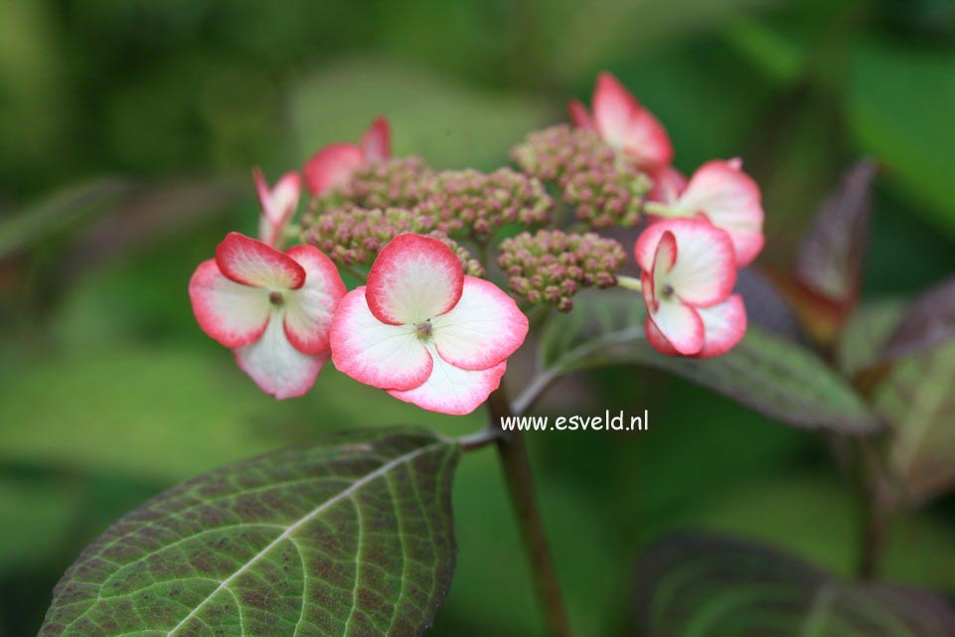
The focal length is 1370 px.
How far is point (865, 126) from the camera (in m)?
0.390
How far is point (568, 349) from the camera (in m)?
0.269
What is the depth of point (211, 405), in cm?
35.5
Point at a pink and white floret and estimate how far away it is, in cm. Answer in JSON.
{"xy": [426, 329], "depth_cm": 22.4}
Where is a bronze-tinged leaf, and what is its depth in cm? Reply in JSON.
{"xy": [839, 238], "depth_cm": 30.7}
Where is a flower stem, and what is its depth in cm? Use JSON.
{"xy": [528, 516], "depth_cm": 25.3}
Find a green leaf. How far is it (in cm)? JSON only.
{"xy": [730, 373], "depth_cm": 26.5}
